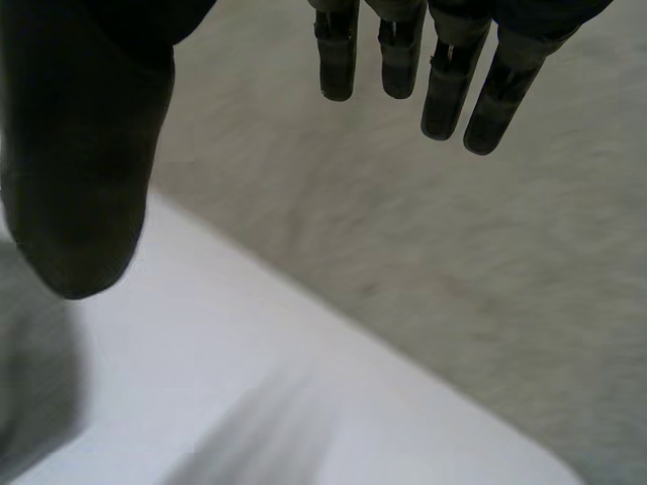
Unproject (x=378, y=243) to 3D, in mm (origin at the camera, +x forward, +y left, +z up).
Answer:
(708, -104, -7)

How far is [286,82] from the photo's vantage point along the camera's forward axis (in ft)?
2.370

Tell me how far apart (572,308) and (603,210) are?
158 millimetres

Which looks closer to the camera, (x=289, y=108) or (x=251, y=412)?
(x=251, y=412)

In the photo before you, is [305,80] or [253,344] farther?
[305,80]

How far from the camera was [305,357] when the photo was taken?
553mm

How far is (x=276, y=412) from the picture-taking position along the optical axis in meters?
0.443

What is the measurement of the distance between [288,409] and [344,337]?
0.702ft

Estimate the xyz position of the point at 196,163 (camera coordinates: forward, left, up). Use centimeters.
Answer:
(80.4, 24.9, 15.4)

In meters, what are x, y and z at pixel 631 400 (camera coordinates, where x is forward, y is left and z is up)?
(0.614, -0.484, -0.251)

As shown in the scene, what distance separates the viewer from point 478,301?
2.186ft

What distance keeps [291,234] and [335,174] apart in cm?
14.1

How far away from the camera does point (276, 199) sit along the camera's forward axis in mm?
759

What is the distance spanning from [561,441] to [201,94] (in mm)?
894

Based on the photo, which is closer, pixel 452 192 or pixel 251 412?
pixel 251 412

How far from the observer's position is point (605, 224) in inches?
23.38

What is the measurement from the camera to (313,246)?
747 millimetres

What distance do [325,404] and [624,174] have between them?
0.540m

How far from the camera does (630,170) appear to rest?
575 mm

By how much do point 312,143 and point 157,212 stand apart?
1.009 feet

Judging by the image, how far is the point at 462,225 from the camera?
65.9cm
